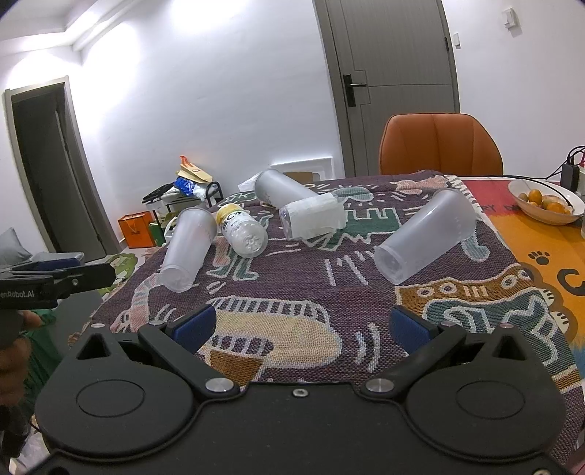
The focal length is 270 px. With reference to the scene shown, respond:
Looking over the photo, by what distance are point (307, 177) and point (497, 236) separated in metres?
1.678

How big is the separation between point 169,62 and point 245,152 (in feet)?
3.417

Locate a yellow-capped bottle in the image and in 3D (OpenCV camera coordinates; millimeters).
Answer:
[243, 234], at (-91, -14, 440)

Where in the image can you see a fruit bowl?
(547, 201)

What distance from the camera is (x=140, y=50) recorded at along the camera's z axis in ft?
5.250

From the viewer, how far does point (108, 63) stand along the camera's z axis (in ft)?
5.447

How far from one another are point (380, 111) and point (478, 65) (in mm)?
768

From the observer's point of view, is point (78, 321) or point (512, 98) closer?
point (512, 98)

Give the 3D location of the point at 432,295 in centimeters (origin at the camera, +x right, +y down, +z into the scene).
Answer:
(15.8, 6.2, 29.3)

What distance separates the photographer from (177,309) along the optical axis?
1.194 feet

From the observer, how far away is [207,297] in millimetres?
383

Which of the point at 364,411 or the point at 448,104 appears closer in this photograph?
the point at 364,411

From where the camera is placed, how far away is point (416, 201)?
53.3 cm

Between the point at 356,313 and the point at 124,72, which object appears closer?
the point at 356,313

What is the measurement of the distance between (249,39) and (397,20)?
3.412 feet

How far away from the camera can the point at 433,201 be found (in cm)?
36.0

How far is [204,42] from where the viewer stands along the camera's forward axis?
155.3cm

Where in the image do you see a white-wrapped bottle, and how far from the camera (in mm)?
(314, 217), 447 mm

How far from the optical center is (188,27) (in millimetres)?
1491

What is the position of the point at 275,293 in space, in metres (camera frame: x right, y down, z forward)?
(-0.033, 0.069, 0.367)
